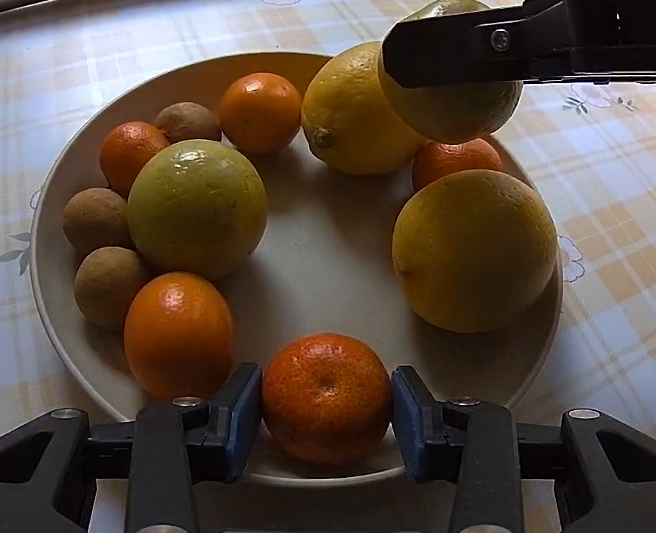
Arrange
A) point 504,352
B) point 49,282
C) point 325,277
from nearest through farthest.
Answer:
point 49,282 < point 504,352 < point 325,277

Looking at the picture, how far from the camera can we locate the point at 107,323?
0.535 feet

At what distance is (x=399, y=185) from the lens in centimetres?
23.4

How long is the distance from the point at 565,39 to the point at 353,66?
12.0 centimetres

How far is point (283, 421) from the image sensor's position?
130 millimetres

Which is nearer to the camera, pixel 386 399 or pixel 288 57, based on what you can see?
pixel 386 399

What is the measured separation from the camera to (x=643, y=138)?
29.5 cm

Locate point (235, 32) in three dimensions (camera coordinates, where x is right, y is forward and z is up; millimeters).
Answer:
(-54, 298, 136)

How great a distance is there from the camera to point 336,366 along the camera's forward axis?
0.434 feet

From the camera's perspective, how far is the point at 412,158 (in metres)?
0.221

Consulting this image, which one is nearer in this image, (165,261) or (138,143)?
(165,261)

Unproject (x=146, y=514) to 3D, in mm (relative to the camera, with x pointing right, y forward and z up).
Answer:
(-25, 67, -34)

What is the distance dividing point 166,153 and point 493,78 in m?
0.100

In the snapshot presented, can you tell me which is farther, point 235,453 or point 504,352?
point 504,352

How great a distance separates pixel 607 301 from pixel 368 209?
0.113 meters

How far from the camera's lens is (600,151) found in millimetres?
280

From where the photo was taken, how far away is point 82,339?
0.157 meters

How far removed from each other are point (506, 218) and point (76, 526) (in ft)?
0.473

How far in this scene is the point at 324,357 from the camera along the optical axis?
0.438 feet

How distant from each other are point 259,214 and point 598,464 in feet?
0.417

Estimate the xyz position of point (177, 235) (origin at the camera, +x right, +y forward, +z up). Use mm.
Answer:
(-45, 162, 9)

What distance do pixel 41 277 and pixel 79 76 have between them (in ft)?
0.494

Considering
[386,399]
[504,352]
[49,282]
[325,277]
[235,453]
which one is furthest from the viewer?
[325,277]
